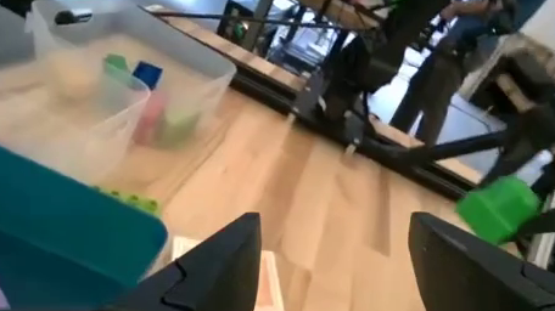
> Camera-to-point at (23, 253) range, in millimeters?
about 291 mm
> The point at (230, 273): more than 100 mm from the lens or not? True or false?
false
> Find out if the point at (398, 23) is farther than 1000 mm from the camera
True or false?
false
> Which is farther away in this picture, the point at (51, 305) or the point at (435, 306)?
the point at (51, 305)
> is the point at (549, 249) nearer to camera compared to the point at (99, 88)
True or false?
false
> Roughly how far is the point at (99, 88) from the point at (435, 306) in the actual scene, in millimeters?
about 413 mm
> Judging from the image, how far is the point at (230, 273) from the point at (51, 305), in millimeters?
about 253 mm
